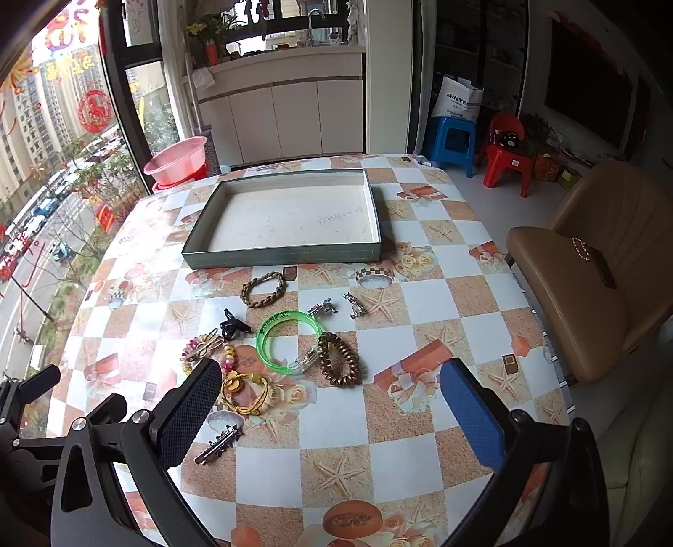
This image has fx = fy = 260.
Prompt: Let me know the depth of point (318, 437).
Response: 22.0 centimeters

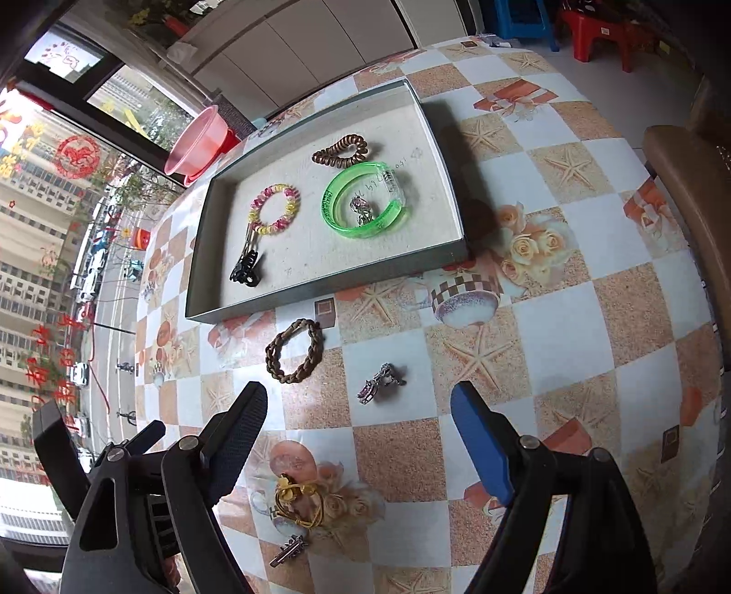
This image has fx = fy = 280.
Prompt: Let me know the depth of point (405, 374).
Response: 19.4 centimeters

